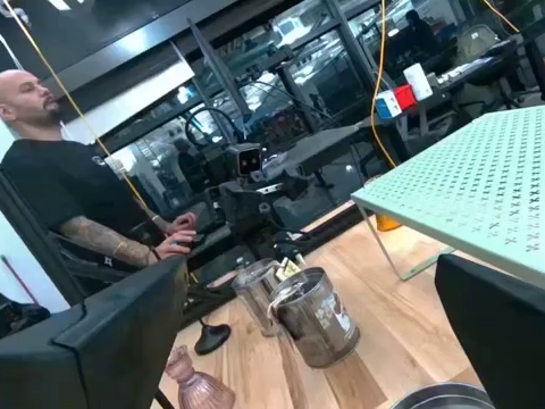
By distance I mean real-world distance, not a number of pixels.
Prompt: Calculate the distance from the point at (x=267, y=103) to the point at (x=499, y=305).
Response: About 280.0 centimetres.

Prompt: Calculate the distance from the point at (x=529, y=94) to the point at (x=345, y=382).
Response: About 397.9 centimetres.

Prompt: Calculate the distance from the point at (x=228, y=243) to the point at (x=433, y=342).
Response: About 81.4 centimetres.

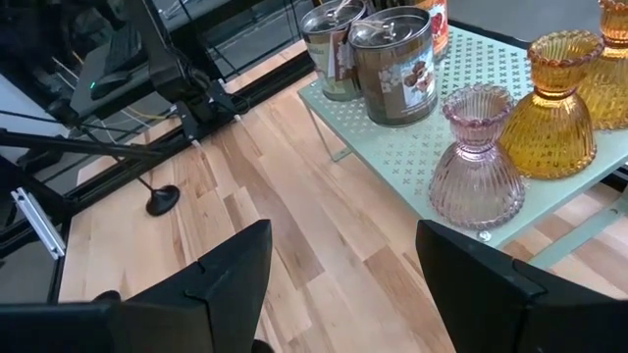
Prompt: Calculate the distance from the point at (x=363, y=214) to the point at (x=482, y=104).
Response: About 26.8 centimetres.

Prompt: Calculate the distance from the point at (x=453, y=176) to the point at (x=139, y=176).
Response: About 68.0 centimetres.

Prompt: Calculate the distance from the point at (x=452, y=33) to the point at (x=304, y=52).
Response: About 45.0 centimetres.

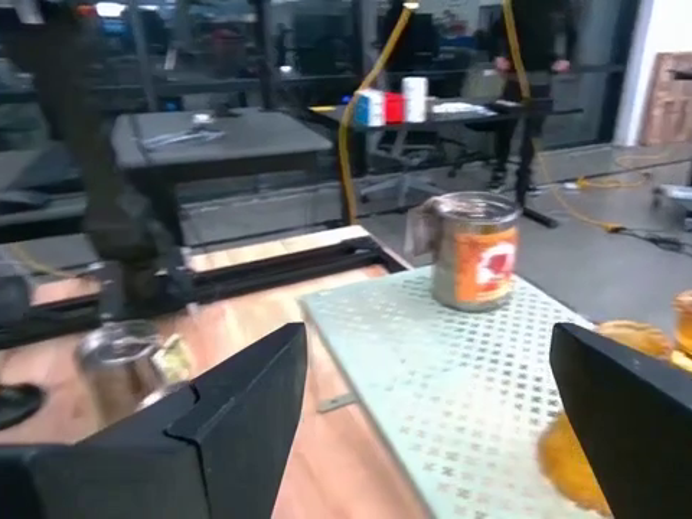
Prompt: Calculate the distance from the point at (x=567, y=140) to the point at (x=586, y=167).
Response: About 68.3 centimetres.

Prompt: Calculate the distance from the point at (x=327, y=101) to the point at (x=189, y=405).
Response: About 390.4 centimetres.

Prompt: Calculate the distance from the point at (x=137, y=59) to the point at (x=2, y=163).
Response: About 247.3 centimetres.

